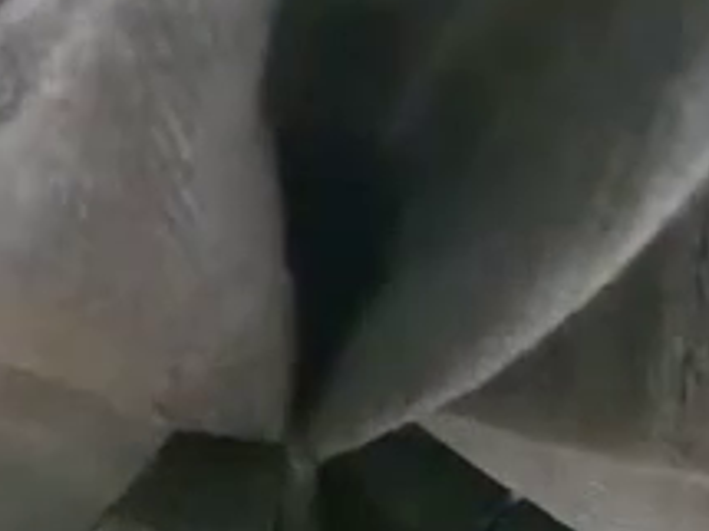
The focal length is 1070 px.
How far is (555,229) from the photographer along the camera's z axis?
86mm

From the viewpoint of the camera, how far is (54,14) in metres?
0.08

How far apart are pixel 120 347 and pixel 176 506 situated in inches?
0.84

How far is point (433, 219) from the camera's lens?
0.09 meters

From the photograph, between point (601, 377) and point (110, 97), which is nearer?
point (110, 97)

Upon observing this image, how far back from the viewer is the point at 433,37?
9.3 cm

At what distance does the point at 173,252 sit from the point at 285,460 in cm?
1.9

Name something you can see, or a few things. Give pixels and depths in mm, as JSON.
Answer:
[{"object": "grey hat", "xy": [140, 44], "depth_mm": 82}]

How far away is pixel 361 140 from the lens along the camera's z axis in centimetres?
9.7

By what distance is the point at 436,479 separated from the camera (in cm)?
8.0

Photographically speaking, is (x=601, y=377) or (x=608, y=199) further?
(x=601, y=377)

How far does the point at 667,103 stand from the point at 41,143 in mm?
48

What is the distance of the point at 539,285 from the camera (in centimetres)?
8.6

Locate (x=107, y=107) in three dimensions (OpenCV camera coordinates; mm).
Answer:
(-20, -13, 84)

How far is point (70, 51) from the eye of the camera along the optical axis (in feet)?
0.27

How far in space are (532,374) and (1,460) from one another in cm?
5.3

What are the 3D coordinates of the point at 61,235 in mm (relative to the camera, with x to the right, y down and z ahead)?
(-24, -2, 87)
